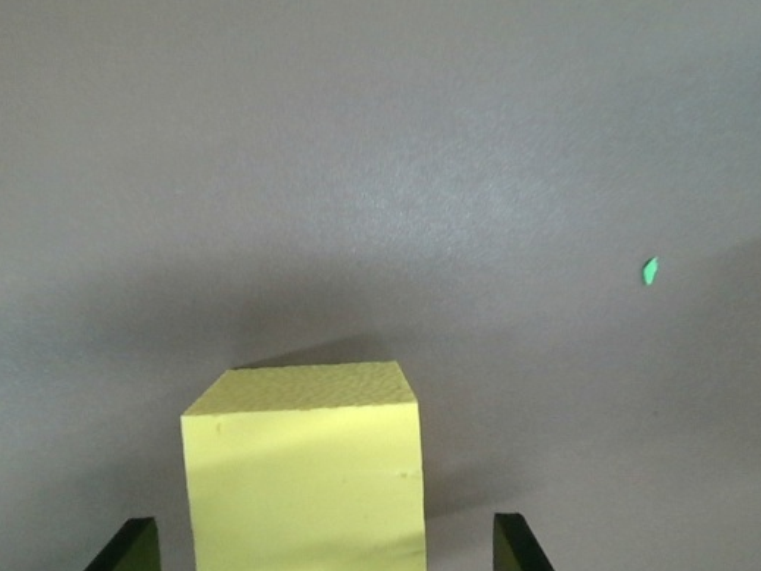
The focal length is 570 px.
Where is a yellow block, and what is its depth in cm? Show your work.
Pixel: (304, 460)
Edges: (190, 509), (422, 493)
Apparent size = √((422 - 190)² + (509 - 493)²) = 233 px
Physical size ≈ 5.3 cm
Depth = focal length · physical size / apparent size = 570 · 5.3 / 233 = 13.0 cm
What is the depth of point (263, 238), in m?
0.19
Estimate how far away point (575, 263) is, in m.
0.20
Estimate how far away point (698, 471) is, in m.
0.21
